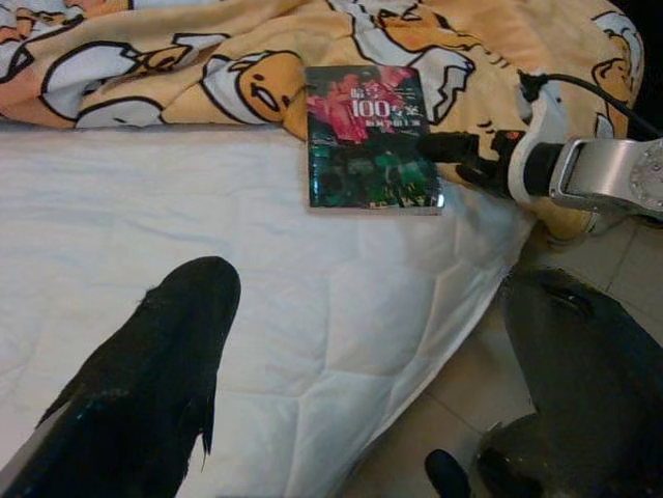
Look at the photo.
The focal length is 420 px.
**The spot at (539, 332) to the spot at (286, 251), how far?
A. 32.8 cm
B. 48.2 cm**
A.

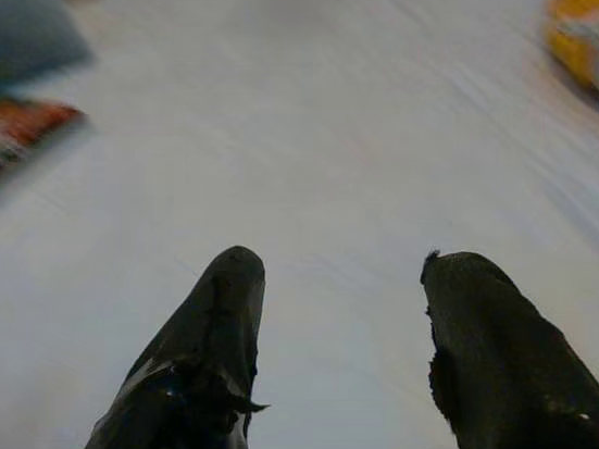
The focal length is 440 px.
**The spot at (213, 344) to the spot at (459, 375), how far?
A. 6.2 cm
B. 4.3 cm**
B.

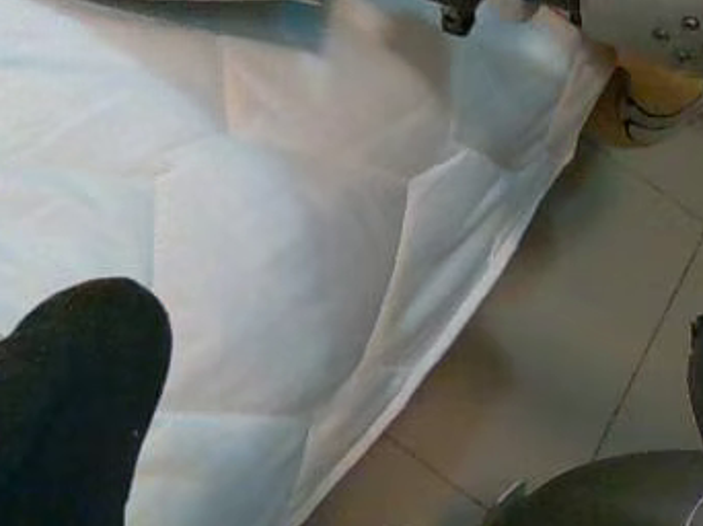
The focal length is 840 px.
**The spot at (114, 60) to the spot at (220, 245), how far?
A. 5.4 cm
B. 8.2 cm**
B.

